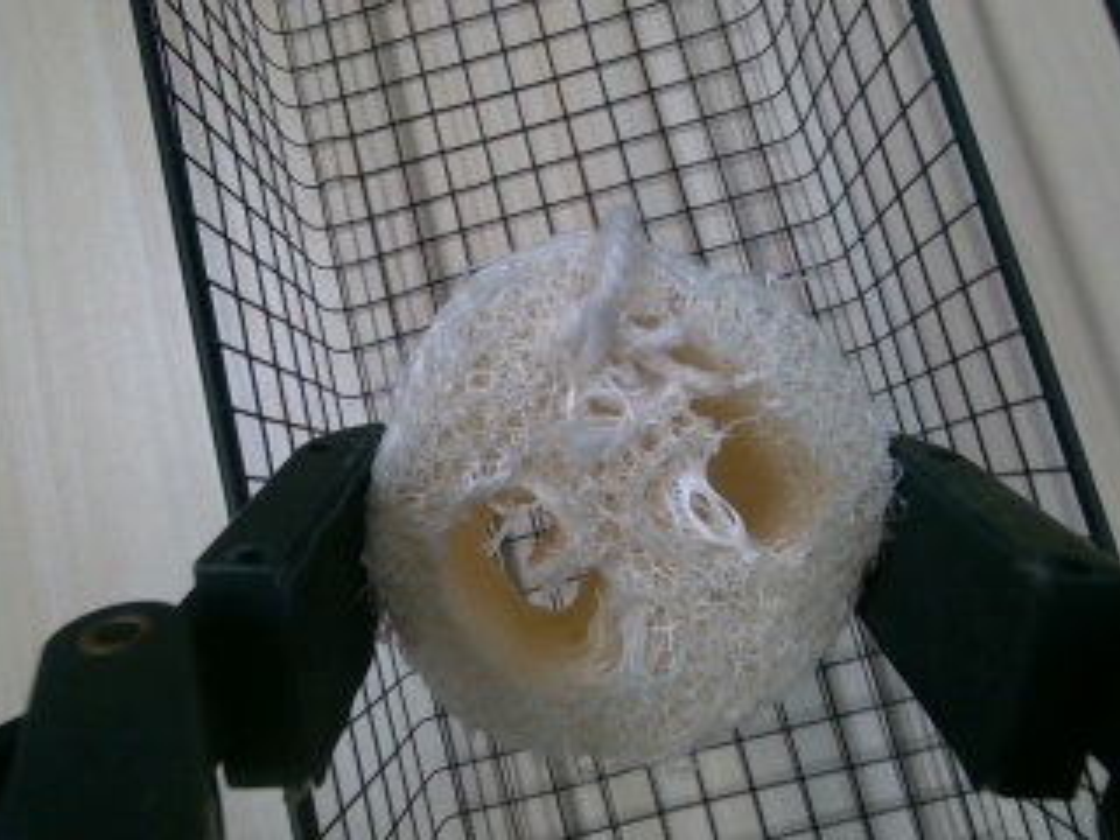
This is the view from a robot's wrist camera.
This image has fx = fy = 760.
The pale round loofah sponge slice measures 0.05 m across.
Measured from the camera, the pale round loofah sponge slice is 0.07 m away.
